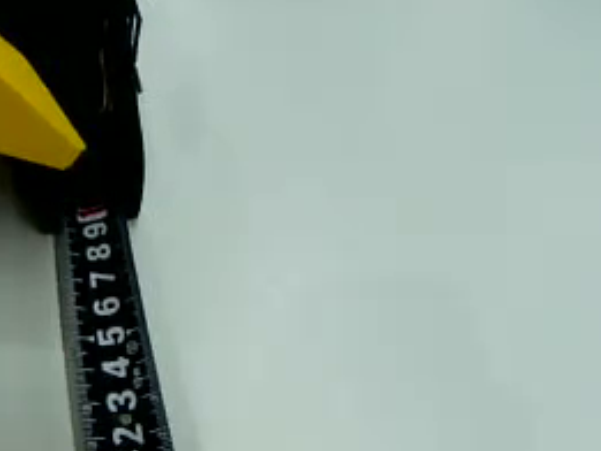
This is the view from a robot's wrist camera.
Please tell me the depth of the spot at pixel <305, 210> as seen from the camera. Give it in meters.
It's 0.186 meters away.
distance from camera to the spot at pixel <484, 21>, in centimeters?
The camera is 33.2 centimeters from the spot at pixel <484, 21>.
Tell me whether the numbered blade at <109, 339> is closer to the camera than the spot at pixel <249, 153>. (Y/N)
Y.
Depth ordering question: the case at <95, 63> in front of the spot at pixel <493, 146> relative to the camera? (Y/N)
Y.
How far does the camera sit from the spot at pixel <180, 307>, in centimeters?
The spot at pixel <180, 307> sits about 15.2 centimeters away.
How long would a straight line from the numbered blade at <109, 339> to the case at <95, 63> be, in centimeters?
I get 8.1 centimeters.
